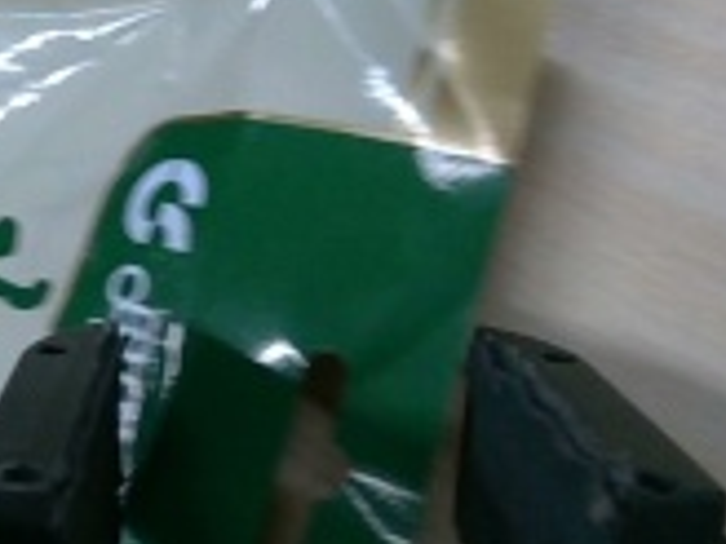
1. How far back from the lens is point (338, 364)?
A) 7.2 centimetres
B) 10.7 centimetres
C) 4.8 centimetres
B
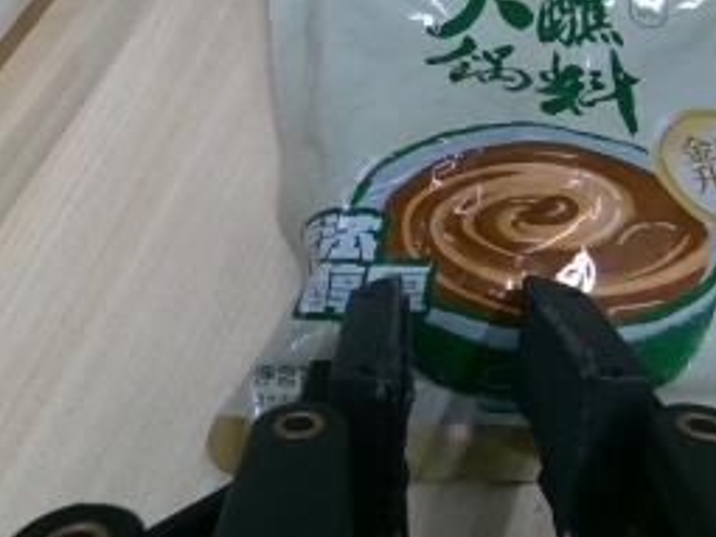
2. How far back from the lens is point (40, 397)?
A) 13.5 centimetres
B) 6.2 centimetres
A
